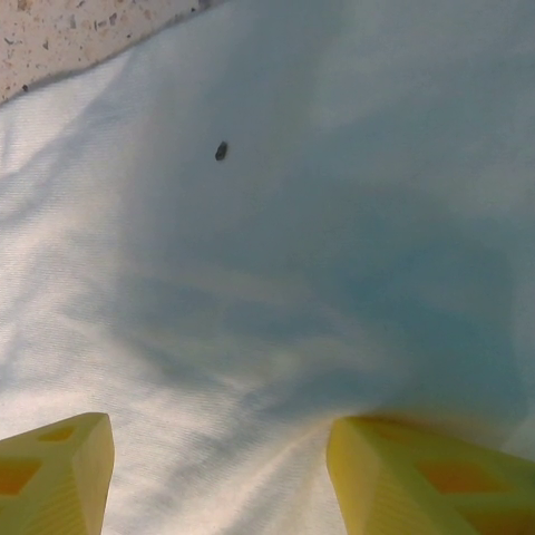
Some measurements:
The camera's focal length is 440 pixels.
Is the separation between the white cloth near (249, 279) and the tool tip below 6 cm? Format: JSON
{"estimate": true}
